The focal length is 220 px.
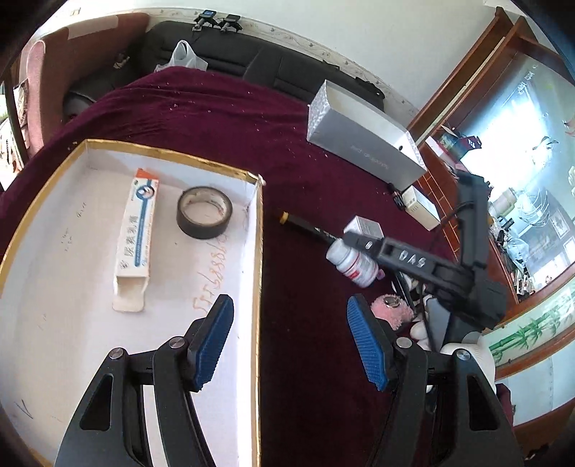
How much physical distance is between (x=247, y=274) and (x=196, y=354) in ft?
0.402

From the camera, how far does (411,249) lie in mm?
151

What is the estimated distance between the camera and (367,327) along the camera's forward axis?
0.085m

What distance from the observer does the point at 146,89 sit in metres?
0.298

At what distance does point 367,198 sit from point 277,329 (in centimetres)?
32.0

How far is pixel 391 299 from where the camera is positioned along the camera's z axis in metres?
0.247

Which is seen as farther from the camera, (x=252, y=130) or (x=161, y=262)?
(x=252, y=130)

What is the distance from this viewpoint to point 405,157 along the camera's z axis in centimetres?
41.8

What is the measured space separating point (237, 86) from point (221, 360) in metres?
0.610

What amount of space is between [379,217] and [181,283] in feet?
1.173

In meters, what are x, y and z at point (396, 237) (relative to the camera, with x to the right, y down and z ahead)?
(0.207, -0.013, 0.386)

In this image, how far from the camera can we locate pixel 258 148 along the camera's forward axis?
340 mm

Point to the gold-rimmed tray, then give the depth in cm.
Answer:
(257, 251), 18.0 cm

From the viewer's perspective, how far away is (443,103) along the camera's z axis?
43.07 inches

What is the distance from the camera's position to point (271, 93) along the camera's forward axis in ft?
1.696

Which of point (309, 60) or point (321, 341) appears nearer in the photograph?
point (321, 341)

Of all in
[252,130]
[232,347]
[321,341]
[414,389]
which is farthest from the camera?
[252,130]

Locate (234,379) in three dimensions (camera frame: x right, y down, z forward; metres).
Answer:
(-0.043, 0.108, 0.149)
